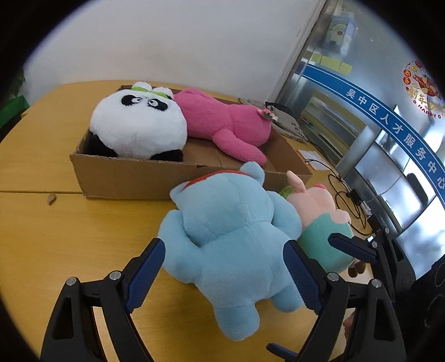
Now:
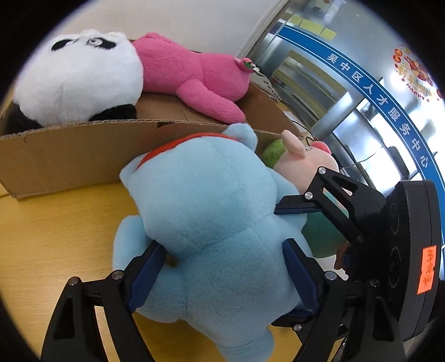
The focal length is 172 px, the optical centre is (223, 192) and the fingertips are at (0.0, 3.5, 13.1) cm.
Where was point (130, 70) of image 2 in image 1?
[178, 126]
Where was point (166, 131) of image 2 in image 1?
[202, 169]
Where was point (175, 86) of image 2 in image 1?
[211, 134]
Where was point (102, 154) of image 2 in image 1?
[161, 181]
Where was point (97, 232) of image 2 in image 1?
[148, 229]
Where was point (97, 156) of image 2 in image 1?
[157, 181]
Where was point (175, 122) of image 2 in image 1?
[208, 167]
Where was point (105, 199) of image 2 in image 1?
[156, 209]
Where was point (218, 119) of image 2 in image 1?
[243, 161]
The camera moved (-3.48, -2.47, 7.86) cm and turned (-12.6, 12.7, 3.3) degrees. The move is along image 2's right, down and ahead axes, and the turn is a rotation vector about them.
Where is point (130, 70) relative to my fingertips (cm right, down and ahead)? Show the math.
In image 1: (178, 126)
Lens distortion: too large to triangulate
Depth by eye ≈ 12.0 cm
Right of the camera ≈ -9.3 cm
Down from the camera ≈ -12.2 cm
Offset = (right, down, depth) - fingertips = (-9.3, -12.2, 12.0) - (0.0, 3.5, 13.1) = (-9.3, -15.7, -1.1) cm
Would the fingertips close on that exact spot? no
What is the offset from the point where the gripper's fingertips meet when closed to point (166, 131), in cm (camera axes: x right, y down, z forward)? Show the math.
In image 1: (202, 169)
Lens distortion: too large to triangulate
Depth by eye ≈ 13.4 cm
Right of the camera ≈ -4.8 cm
Down from the camera ≈ -5.2 cm
Offset = (right, down, depth) - fingertips = (-4.8, -5.2, 13.4) - (0.0, 3.5, 13.1) = (-4.8, -8.7, 0.3) cm
Would the fingertips close on that exact spot? no
